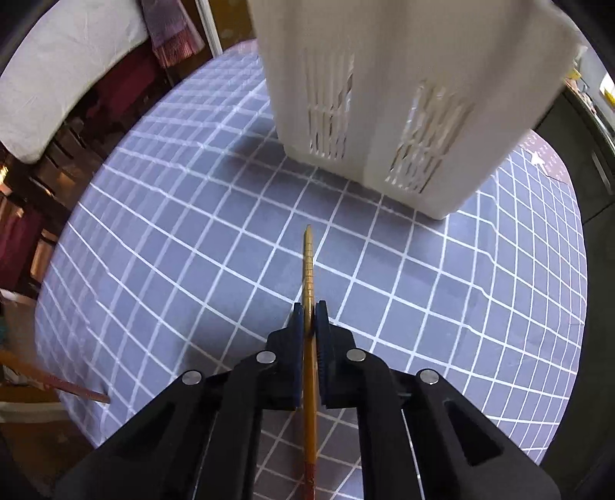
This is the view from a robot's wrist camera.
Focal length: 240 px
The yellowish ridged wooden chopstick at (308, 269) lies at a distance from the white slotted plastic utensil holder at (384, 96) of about 101 millimeters.
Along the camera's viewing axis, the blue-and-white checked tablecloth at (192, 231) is 157 millimeters out.
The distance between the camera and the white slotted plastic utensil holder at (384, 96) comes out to 85 millimeters.
